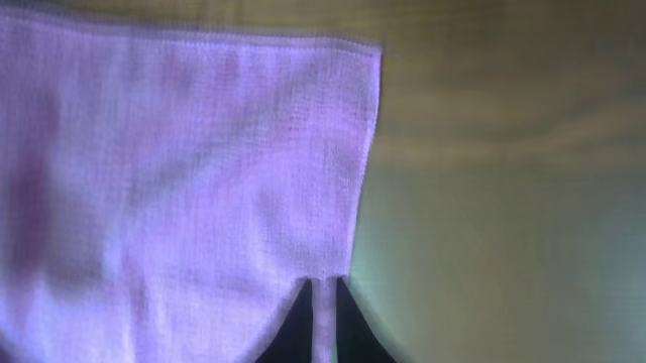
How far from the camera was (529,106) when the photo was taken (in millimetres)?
178

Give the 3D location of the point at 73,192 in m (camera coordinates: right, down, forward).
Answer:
(-0.172, 0.008, 0.227)

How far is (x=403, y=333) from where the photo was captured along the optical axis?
0.741 ft

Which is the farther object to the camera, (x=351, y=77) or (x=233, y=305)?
(x=233, y=305)

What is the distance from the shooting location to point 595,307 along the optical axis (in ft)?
0.672

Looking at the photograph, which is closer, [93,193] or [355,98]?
[355,98]

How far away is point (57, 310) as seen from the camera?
25.7 cm

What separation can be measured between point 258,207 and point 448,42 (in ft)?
0.481

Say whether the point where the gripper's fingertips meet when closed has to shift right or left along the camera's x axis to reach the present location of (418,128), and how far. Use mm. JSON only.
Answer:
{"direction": "right", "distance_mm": 57}

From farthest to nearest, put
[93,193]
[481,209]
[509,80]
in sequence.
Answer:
[93,193] > [481,209] > [509,80]

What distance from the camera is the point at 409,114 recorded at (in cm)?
18.6

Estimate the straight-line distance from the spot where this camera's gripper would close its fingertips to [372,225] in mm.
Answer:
117

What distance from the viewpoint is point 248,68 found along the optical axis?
190 millimetres

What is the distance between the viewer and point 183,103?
20.0cm

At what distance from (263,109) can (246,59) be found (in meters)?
0.029

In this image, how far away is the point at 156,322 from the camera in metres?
0.248

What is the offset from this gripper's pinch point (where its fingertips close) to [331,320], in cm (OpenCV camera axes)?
(0.8, 6.3, 13.2)

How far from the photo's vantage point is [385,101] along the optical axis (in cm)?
18.6

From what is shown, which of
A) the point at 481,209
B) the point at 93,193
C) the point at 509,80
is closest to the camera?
the point at 509,80

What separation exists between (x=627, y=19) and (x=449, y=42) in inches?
3.34

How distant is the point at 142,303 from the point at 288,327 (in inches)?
9.06

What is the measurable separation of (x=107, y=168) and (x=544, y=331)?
0.310 m

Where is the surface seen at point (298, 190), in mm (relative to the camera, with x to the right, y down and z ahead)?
(-14, 6, 205)

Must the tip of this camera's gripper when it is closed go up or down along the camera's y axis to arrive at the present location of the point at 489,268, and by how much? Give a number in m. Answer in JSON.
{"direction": "down", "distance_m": 0.021}

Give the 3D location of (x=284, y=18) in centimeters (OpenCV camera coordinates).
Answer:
(-2.0, -9.0, 18.1)

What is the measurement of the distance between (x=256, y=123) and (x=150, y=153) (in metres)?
0.075
